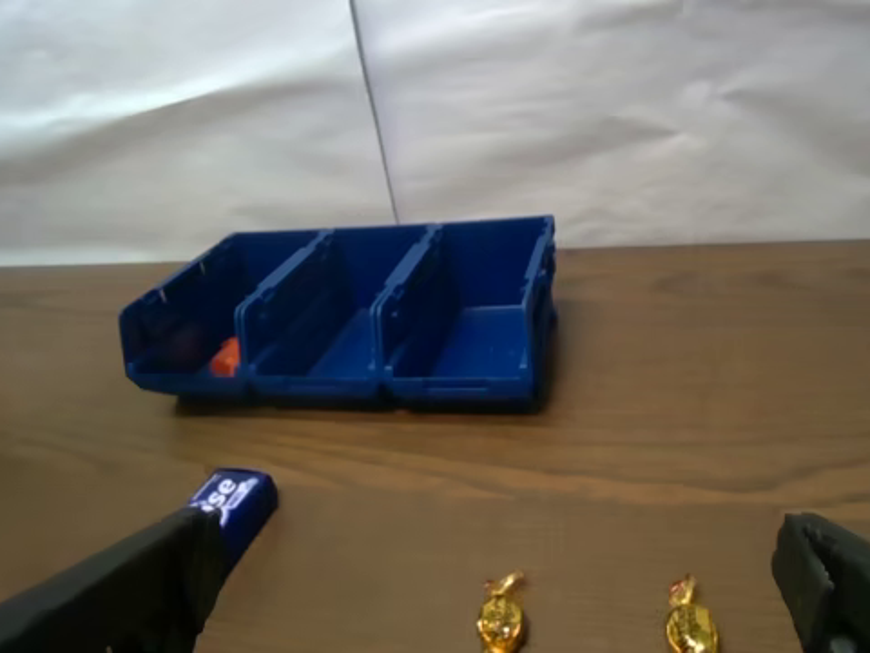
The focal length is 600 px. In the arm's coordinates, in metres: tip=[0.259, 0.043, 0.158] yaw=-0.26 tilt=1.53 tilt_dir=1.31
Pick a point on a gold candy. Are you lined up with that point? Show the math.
Gold candy: at (499, 617)
Spot straight below the gripper: below the picture
Error right in the picture: about -0.026 m
Error up in the picture: about 0.089 m
Picture right, in the arm's axes = (cos(yaw), sin(yaw)) = (cos(-0.26), sin(-0.26)) = (0.966, -0.257)
Picture up, in the arm's axes = (-sin(yaw), cos(yaw)) = (0.257, 0.966)
Move = error right * picture right + error up * picture up = -0.026 * (0.966, -0.257) + 0.089 * (0.257, 0.966) = (-0.002, 0.093) m
Target = tip + move = (0.259, 0.043) + (-0.002, 0.093) = (0.257, 0.136) m
Distance to move = sqrt((-0.002)^2 + 0.093^2) = 0.093 m
Lined up (within 0.02 m)? 0.093 >= 0.02, so no
